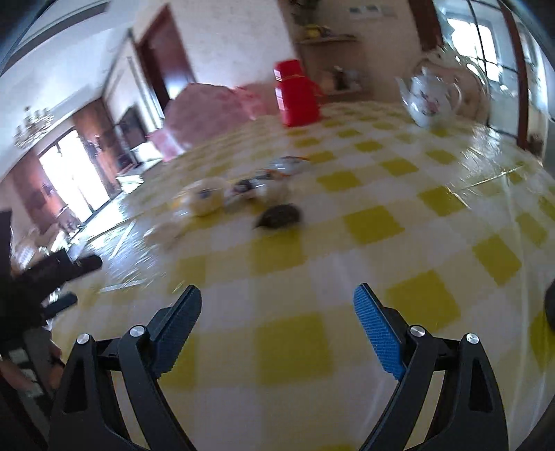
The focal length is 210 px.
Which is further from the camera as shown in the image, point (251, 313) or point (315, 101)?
point (315, 101)

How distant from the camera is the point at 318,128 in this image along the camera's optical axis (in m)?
0.573

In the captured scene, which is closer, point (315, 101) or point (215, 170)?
point (215, 170)

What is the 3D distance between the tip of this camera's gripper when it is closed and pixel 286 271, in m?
0.079

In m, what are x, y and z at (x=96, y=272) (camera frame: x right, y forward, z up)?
(-0.363, 0.306, -0.085)

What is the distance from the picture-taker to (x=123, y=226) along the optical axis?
43.1cm

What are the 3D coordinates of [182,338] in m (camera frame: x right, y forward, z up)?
(-0.043, 0.081, -0.049)

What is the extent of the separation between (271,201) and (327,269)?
127mm

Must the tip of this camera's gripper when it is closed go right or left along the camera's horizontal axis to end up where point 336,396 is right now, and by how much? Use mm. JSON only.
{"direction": "right", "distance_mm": 38}

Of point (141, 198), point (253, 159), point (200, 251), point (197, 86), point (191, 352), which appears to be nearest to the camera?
point (191, 352)

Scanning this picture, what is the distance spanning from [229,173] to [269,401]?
43.8cm

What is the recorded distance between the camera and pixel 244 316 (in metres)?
0.179

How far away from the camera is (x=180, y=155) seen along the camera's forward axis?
33.62 inches

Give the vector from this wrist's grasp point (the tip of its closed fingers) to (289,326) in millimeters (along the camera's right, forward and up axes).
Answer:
(8, 32, -42)

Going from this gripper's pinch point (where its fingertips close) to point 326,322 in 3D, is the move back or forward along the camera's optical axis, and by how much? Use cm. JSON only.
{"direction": "forward", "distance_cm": 2.6}

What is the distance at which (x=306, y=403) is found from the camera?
10.9cm

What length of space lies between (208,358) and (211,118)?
1323mm

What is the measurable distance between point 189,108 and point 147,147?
8.568 feet

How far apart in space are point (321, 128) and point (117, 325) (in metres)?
0.642

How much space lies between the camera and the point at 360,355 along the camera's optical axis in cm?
12.7

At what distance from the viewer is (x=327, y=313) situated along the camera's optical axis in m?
0.161

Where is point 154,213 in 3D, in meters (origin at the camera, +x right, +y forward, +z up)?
(-0.278, 0.421, 0.038)

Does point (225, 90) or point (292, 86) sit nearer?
point (292, 86)

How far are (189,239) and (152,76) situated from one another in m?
2.722

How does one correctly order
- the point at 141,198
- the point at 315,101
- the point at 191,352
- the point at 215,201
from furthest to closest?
1. the point at 315,101
2. the point at 141,198
3. the point at 215,201
4. the point at 191,352

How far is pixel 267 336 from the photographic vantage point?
0.522 feet

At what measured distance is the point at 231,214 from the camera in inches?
12.58
